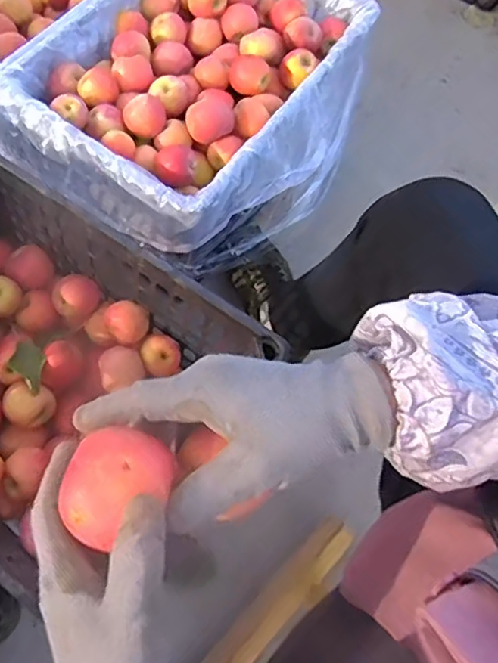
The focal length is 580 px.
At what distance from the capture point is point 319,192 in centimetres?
88.2

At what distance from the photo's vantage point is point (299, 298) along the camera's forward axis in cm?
74.3

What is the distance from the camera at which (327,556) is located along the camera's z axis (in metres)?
0.790

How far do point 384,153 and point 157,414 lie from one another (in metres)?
0.999

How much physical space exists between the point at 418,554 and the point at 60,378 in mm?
510

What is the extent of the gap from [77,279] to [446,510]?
1.804ft

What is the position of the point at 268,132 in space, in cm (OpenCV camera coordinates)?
(2.0, -26.7, 74.4)

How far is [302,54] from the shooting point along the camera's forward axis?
0.819 meters

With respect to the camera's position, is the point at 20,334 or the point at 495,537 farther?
the point at 20,334

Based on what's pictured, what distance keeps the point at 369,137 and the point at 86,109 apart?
0.658 meters

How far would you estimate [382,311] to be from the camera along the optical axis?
36.8 cm

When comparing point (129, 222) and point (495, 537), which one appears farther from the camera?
point (129, 222)

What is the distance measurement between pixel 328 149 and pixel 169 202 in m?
0.303

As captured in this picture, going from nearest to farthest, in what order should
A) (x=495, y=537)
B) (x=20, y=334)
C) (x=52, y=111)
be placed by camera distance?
(x=495, y=537) < (x=52, y=111) < (x=20, y=334)

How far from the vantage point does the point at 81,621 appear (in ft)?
0.971

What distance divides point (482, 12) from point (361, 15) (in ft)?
1.974

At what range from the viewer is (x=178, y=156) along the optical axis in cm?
71.8

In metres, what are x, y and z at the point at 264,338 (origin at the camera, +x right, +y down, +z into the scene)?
(0.010, 0.001, 0.647)

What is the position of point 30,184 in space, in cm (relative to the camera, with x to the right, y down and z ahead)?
(-27.2, -18.3, 66.4)

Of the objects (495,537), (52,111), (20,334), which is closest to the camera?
(495,537)

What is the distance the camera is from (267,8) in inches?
35.11

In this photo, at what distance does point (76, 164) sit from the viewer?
736 millimetres

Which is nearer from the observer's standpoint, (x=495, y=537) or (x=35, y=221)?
(x=495, y=537)
